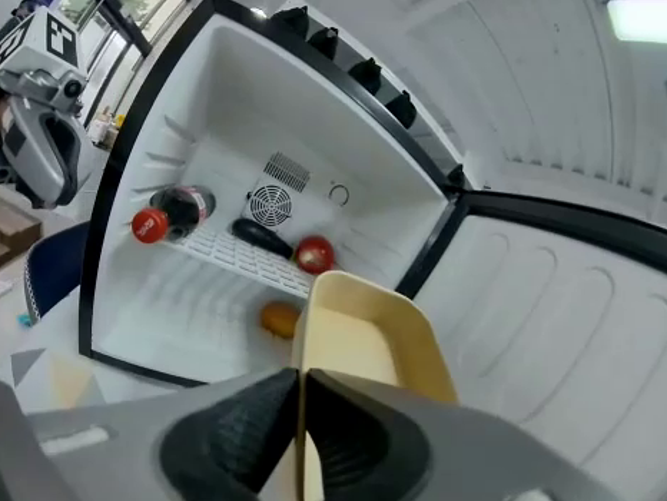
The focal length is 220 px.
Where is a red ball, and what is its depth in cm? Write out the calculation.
Pixel: (314, 254)
Edge pixels: (295, 254), (334, 254)
Apparent span = 334 - 295 = 39 px
Physical span ≈ 8.0 cm
Depth = focal length * physical span / apparent span = 220 * 8.0 / 39 = 45.1 cm
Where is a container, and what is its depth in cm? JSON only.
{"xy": [367, 339], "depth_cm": 17.0}
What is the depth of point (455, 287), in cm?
22.0
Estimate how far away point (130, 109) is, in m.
0.14
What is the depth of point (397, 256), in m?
0.33
